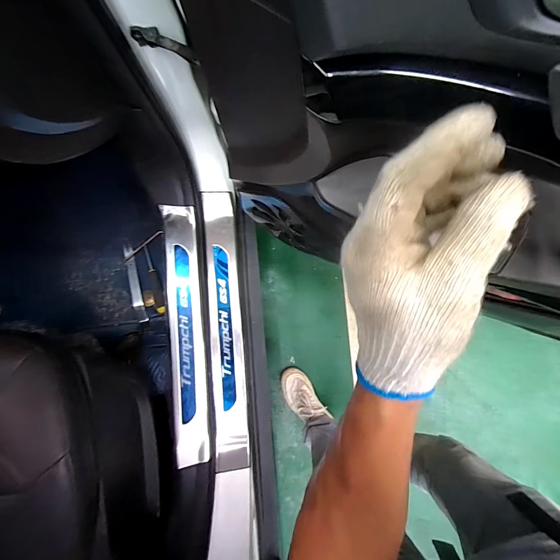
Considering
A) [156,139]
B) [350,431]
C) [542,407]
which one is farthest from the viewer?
[542,407]

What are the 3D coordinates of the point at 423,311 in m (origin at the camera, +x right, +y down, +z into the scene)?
(0.075, 0.016, 0.164)

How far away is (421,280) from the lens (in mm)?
164

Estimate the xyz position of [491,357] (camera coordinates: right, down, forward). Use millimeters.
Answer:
(746, 274, 1119)

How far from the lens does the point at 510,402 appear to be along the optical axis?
3.760ft

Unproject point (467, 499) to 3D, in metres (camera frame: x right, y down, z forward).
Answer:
(0.350, 0.408, 0.589)

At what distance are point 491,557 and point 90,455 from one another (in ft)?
1.978

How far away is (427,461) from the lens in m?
0.744

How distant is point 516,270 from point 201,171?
0.624 meters

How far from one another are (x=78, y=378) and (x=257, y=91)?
467 mm

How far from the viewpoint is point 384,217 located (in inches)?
6.45

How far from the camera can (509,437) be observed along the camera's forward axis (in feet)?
3.796

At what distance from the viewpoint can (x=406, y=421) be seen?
0.206 m

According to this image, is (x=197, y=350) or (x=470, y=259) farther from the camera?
(x=197, y=350)

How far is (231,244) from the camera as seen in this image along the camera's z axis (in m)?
0.775

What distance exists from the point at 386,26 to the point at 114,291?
2.586ft

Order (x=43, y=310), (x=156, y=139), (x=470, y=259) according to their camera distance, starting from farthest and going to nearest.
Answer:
(x=43, y=310) → (x=156, y=139) → (x=470, y=259)

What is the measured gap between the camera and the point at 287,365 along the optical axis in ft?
3.684

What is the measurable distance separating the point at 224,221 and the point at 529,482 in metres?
1.416

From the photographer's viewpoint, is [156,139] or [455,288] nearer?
[455,288]

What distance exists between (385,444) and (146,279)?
709mm

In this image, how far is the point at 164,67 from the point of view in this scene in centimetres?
54.4

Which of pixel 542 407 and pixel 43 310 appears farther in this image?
pixel 542 407
